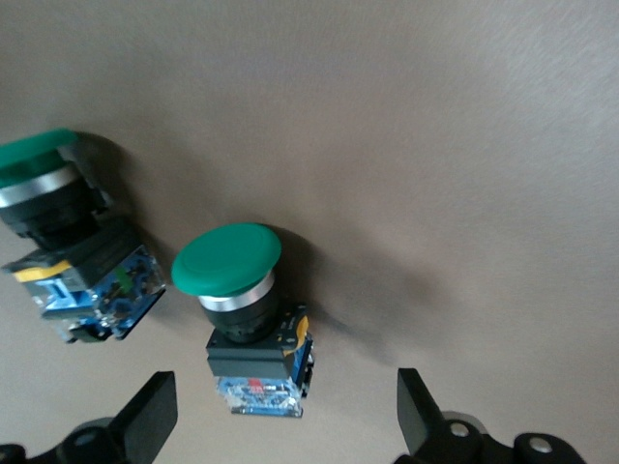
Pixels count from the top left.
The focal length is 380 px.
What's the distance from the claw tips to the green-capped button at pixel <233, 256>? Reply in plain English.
The straight-line distance between the gripper tips and the green-capped button at pixel <233, 256> is 2.6 inches.
